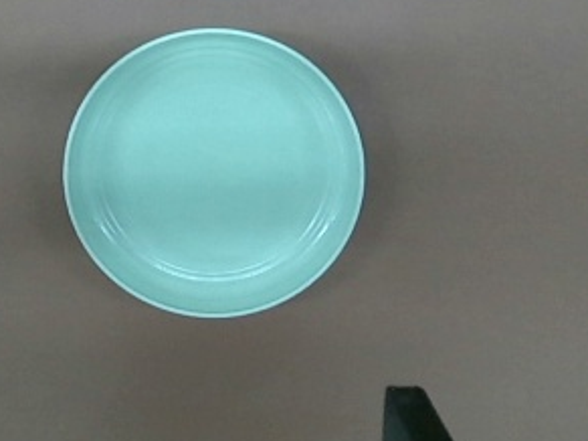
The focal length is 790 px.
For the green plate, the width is 197 mm.
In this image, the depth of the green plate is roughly 534 mm.
